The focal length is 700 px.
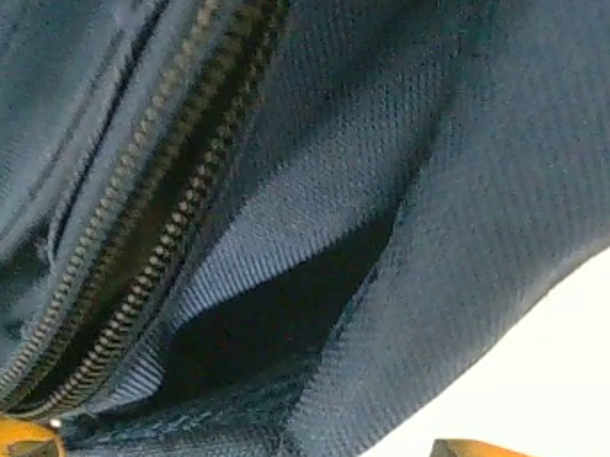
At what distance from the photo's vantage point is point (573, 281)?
13.3 centimetres

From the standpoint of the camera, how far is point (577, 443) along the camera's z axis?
5.71 inches

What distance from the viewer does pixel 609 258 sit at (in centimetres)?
12.9

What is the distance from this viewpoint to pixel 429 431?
0.159 meters

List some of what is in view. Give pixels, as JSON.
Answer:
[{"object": "backpack", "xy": [260, 420]}]

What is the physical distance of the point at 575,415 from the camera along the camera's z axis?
0.143 meters

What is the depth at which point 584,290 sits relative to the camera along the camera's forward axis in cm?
13.3
